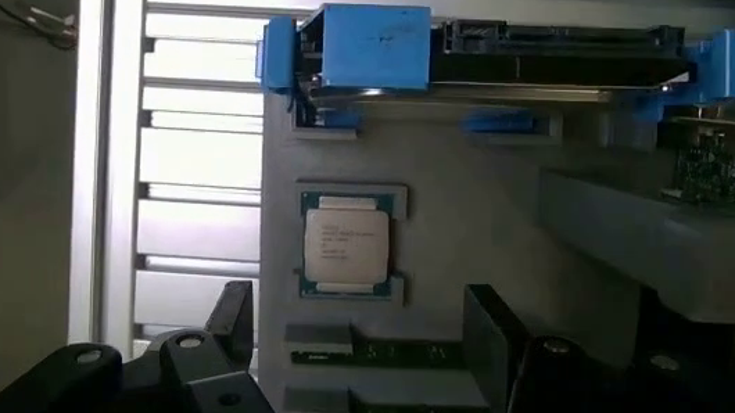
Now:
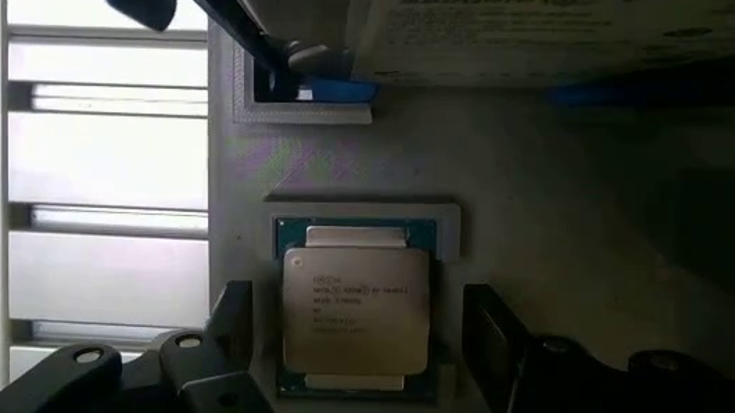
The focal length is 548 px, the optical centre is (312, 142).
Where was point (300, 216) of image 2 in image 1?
[315, 191]
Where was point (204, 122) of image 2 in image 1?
[260, 137]
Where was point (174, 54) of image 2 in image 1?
[242, 96]
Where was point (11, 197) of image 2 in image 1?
[140, 179]
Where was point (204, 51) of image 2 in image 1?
[261, 95]
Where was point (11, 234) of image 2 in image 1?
[140, 202]
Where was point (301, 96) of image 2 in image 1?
[317, 123]
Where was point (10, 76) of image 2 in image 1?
[143, 107]
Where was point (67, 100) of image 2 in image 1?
[176, 121]
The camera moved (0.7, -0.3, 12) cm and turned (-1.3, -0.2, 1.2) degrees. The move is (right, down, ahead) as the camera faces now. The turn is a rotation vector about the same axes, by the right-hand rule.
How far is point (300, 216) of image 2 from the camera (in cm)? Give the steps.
Same point in image 1: (315, 191)
Lens distortion: small
Without the rotation = (315, 191) rotated by (1.3, 0.2, -1.2) degrees = (318, 178)
Disparity in y = 178 - 216 = -38 px
Pixels from centre = 178 - 142 = 36 px
Depth = (focal length · move down - pixels from centre · move ahead) / disparity = (548 · (-0.3) - 36 · 12) / (-38) = (-164.4 - 432) / (-38) = -596.4 / (-38) = 15.7 cm
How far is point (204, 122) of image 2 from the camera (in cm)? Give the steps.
Same point in image 1: (260, 137)
Lens distortion: small
Without the rotation = (260, 137) rotated by (1.3, 0.2, -1.2) degrees = (262, 126)
Disparity in x = 262 - 204 = 58 px
Pixels from centre = 262 - 312 = -50 px
Depth = (focal length · move right - pixels from centre · move ahead) / disparity = (548 · 0.7 - (-50) · 12) / 58 = (383.6 - (-600)) / 58 = 983.6 / 58 = 17.0 cm
